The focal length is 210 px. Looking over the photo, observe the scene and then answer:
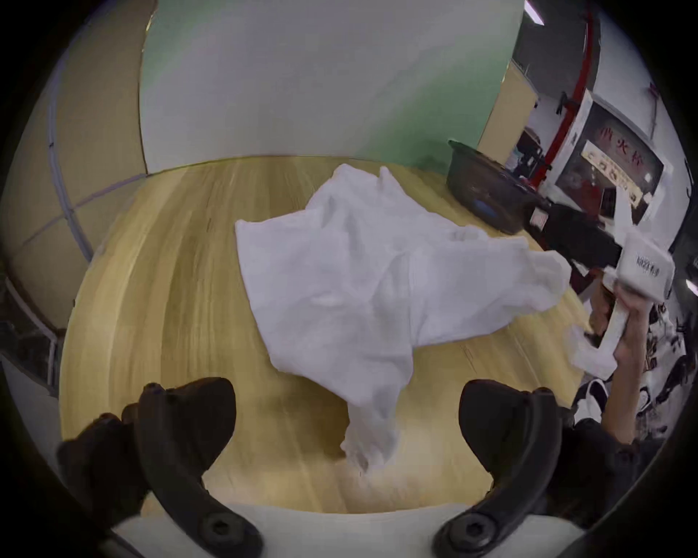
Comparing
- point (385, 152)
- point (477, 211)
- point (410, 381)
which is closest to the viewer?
point (410, 381)

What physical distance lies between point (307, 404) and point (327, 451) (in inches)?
1.72

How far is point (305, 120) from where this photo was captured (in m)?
0.432

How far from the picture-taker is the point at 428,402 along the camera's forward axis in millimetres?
168

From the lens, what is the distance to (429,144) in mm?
594

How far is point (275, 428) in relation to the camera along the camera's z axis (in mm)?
133

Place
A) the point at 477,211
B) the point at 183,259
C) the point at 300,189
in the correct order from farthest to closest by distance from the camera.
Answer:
the point at 477,211 → the point at 300,189 → the point at 183,259

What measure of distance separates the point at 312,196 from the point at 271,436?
32.6cm

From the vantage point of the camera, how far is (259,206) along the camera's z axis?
1.007ft

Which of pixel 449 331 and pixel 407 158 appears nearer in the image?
pixel 449 331

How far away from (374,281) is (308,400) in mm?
142

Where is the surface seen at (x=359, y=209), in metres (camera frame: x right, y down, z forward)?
(0.017, -0.114, 0.323)

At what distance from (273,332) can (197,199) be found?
0.312m

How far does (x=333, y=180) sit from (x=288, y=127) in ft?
0.844

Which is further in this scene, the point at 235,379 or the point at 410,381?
the point at 410,381

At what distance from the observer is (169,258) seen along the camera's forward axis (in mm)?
208

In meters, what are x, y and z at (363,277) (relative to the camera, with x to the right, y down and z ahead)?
(0.016, -0.003, 0.235)

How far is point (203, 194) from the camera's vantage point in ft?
1.011

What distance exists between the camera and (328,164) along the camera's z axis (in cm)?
46.9

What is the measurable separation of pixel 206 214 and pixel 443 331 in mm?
381

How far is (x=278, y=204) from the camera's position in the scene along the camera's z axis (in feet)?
1.043

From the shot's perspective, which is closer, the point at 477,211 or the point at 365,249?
the point at 365,249

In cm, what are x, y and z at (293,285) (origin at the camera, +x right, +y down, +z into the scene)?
(-5.9, 0.6, 21.6)
